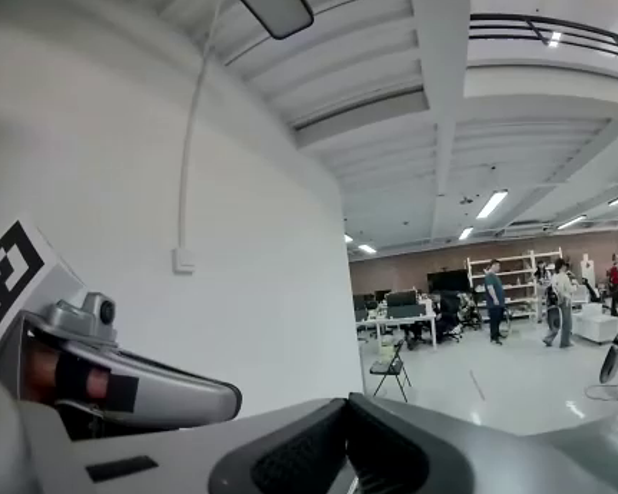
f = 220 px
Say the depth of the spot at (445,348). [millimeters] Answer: 3467
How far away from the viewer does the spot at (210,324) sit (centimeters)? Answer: 87
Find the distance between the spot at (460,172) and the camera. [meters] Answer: 2.49
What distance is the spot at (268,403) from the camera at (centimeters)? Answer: 99
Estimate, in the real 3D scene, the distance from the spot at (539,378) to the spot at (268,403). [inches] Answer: 126
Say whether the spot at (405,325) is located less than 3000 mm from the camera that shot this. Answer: no
